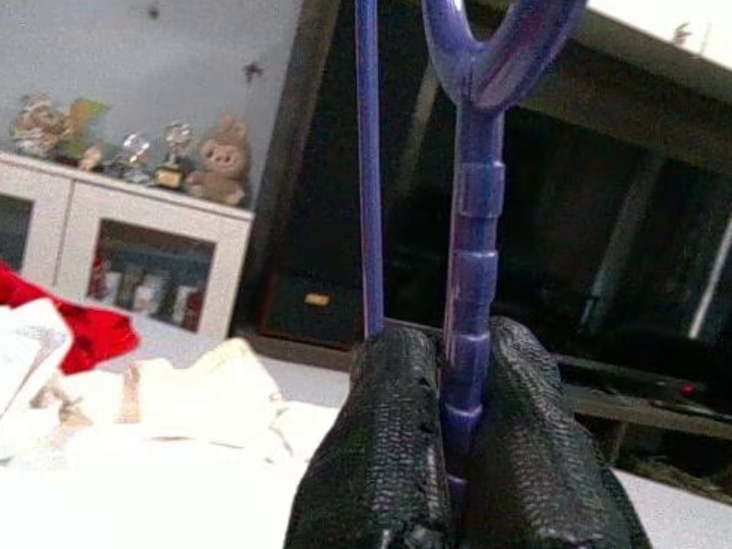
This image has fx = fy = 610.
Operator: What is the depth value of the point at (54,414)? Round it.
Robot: Approximately 0.36 m.
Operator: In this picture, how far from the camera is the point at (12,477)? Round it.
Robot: Approximately 0.34 m.
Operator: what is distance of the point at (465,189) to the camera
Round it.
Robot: Approximately 0.07 m.
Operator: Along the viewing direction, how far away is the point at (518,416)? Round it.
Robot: Approximately 0.07 m.
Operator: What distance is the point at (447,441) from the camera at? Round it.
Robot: Approximately 0.08 m.
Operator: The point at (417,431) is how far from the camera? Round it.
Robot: Approximately 0.07 m.
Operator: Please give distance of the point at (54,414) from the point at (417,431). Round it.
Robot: Approximately 0.36 m.
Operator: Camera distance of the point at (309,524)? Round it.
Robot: Approximately 0.06 m.
